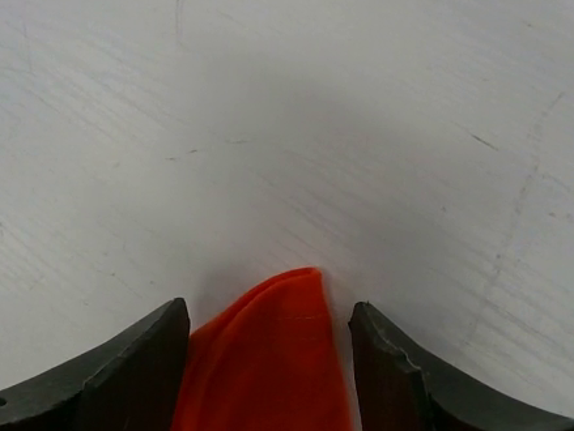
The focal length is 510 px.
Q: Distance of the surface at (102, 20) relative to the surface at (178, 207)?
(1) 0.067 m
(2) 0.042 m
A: (1) 0.067 m
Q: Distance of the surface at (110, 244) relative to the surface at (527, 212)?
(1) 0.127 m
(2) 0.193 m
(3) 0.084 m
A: (1) 0.127 m
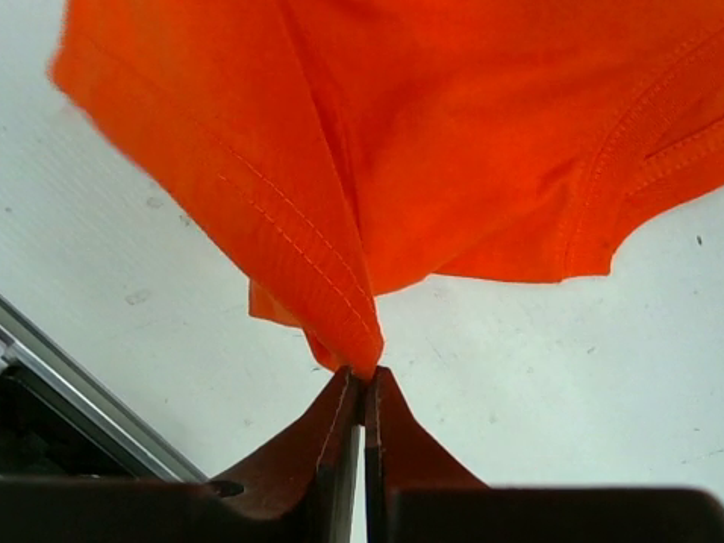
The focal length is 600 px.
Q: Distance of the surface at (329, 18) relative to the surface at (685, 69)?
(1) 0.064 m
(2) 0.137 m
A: (2) 0.137 m
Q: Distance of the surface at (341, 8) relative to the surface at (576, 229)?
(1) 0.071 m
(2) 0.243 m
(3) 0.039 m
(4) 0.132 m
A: (4) 0.132 m
